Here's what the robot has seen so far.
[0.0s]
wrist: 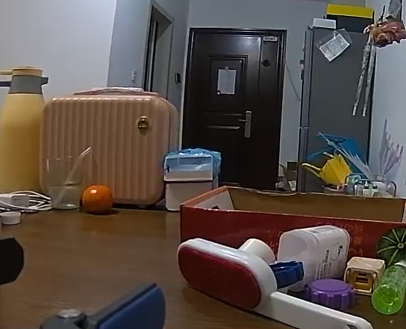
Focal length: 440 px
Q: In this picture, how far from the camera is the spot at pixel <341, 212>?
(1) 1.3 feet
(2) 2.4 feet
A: (2)
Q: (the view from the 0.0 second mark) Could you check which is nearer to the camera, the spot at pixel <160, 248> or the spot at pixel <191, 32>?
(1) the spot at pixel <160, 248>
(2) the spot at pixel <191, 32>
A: (1)
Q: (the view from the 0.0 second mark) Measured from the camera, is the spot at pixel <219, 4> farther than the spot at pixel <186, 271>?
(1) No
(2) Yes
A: (2)
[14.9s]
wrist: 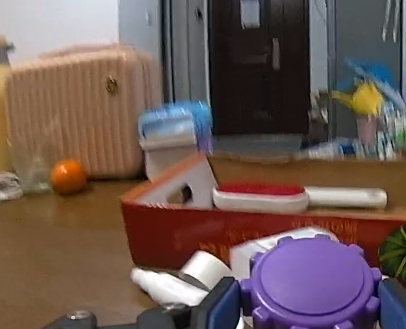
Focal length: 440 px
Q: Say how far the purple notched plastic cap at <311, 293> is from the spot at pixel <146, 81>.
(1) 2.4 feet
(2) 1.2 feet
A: (1)
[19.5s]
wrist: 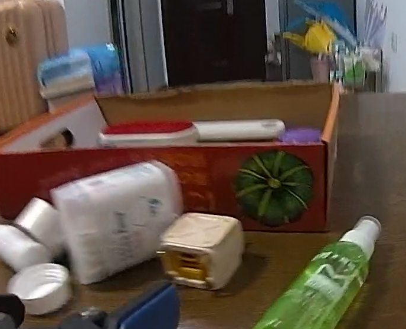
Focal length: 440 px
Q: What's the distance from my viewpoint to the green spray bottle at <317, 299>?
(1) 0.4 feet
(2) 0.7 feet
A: (2)
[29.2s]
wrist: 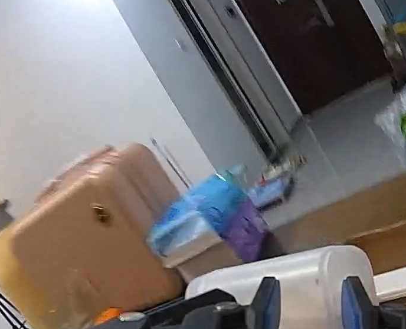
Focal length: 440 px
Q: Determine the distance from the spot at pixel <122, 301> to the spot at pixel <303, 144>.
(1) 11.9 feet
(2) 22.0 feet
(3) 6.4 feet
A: (1)
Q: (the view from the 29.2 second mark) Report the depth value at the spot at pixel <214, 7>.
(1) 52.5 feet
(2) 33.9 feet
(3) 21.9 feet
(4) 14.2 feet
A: (4)
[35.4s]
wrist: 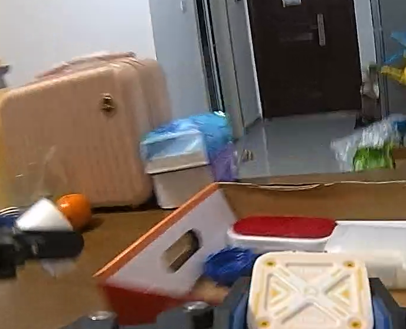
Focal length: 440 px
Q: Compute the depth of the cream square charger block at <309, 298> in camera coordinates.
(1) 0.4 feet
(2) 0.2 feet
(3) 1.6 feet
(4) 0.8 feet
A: (1)
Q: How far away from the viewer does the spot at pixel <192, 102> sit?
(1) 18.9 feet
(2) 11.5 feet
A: (2)
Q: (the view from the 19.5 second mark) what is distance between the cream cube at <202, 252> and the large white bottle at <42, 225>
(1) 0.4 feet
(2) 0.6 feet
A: (1)
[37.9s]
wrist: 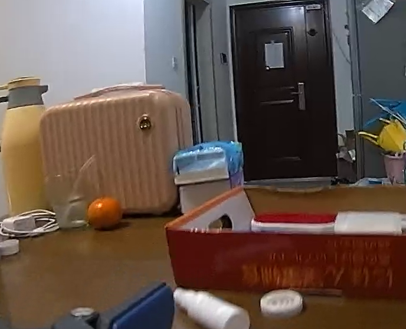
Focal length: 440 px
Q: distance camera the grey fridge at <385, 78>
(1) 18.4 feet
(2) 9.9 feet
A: (2)
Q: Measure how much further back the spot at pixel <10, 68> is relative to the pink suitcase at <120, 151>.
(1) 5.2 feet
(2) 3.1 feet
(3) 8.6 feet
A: (3)
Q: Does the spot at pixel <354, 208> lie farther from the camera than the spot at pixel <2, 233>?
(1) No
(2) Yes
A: (1)
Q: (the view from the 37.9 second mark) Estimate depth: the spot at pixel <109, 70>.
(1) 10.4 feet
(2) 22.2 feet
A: (1)
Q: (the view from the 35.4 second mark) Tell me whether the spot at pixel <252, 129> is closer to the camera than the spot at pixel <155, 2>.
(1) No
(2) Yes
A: (1)
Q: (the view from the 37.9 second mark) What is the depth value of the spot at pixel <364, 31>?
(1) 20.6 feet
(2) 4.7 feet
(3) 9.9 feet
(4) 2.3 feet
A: (3)
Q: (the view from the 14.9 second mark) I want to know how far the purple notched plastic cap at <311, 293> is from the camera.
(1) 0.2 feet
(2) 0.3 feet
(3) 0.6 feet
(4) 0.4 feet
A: (4)
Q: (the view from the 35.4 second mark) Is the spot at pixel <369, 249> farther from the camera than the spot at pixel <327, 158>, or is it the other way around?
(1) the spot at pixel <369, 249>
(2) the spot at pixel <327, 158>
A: (2)
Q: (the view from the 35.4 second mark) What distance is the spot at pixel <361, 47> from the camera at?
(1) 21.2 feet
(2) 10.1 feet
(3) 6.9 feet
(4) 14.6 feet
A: (4)
